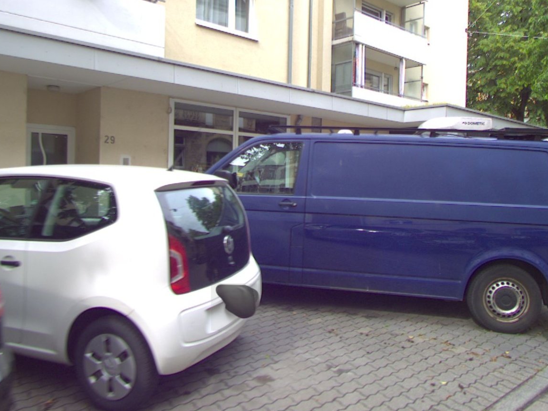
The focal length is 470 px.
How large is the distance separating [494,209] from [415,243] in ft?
2.74

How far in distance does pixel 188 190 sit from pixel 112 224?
518mm

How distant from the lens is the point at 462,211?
4851 millimetres

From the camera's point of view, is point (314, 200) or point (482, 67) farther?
point (482, 67)

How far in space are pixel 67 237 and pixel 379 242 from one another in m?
3.11

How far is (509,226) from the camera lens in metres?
4.78

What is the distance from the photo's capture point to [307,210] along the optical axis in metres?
5.09

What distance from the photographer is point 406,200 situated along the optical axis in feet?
16.1

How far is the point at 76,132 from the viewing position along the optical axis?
1022 centimetres

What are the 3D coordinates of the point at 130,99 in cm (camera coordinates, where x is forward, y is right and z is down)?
(972, -301, -215)

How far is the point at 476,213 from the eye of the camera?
484cm

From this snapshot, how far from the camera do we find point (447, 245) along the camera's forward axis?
487 centimetres

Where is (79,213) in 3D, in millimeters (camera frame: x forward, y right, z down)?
(3323, -1392, 57)

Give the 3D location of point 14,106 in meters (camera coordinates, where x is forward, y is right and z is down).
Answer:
(8.16, -4.64, -1.70)

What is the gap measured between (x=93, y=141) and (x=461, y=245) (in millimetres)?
7441

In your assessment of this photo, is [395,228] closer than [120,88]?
Yes

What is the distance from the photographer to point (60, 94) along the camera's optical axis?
997 cm

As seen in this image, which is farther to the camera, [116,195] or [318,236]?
[318,236]

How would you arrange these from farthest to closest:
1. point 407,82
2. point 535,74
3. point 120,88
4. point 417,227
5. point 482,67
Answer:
point 482,67 → point 407,82 → point 535,74 → point 120,88 → point 417,227

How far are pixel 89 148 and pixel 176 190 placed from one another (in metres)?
7.48

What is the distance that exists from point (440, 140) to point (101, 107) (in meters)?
6.84

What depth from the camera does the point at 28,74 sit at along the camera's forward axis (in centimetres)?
828

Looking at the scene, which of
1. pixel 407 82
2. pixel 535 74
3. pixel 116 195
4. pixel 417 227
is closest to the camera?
pixel 116 195
